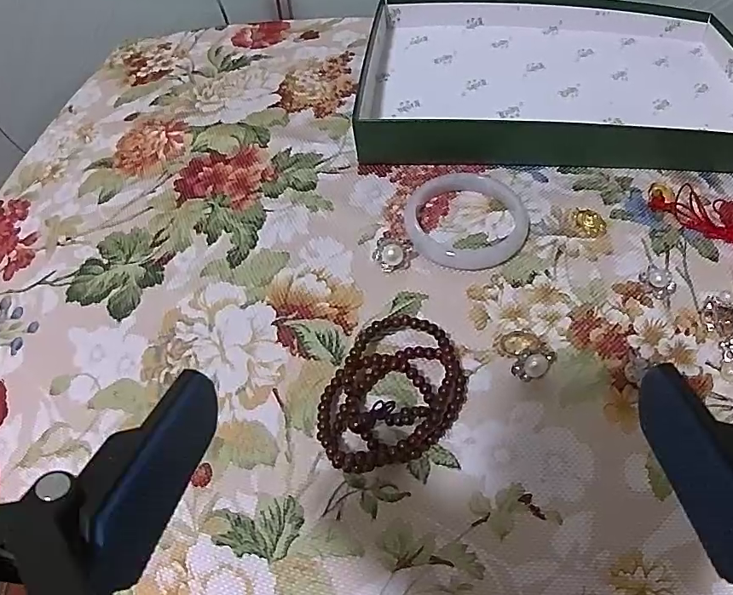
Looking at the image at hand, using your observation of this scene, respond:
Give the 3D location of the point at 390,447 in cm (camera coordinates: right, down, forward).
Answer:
(0.9, 6.5, 21.9)

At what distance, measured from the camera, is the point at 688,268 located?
0.825 feet

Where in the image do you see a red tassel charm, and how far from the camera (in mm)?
(704, 207), 275 mm

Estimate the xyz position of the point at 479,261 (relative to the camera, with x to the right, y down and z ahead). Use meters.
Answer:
(0.058, -0.018, 0.265)

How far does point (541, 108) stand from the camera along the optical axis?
1.132 ft

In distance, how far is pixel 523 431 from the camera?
0.216m

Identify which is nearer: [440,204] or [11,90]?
[440,204]

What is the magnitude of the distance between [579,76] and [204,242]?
0.311 meters

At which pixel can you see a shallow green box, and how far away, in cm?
[580,150], 29.4 cm

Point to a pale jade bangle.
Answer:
(467, 222)

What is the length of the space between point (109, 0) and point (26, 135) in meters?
0.330

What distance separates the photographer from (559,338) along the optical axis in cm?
23.9

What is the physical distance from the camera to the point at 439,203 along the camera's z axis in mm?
301

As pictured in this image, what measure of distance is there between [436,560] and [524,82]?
1.111 feet

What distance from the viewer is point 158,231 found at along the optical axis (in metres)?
0.312

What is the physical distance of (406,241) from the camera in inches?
11.20

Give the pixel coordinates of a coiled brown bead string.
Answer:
(395, 396)

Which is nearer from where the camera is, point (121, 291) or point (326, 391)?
point (326, 391)

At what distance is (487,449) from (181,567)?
0.143 metres

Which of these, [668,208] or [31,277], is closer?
[668,208]

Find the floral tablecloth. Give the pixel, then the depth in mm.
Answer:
(218, 203), 320 mm

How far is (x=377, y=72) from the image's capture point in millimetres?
385
